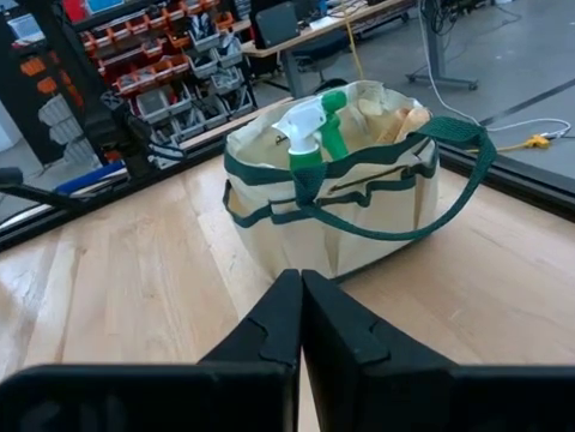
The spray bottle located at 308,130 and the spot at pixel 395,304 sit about 17cm from each other.
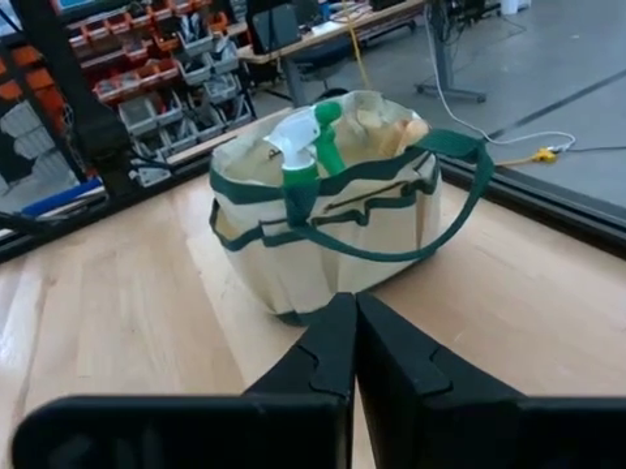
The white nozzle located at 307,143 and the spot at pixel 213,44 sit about 210cm from each other.
